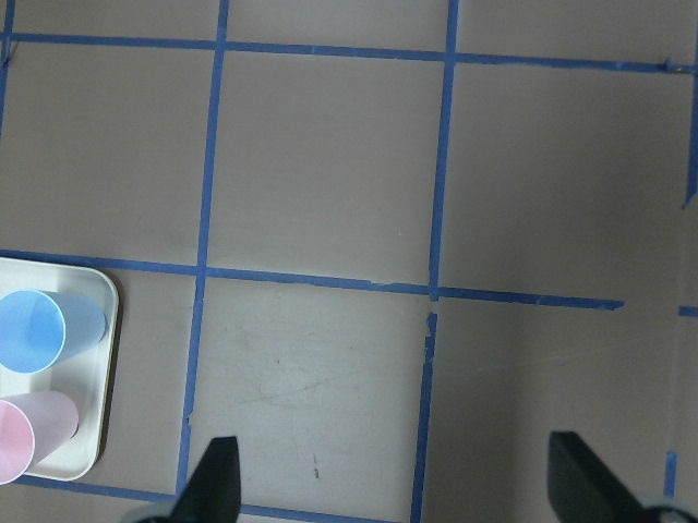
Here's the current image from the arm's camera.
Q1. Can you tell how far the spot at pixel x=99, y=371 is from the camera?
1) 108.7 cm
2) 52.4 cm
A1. 2

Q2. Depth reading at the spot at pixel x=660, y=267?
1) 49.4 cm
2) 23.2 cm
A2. 1

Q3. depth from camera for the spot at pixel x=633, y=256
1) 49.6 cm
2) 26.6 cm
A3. 1

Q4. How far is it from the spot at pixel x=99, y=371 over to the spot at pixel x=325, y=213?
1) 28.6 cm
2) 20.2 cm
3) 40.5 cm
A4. 1

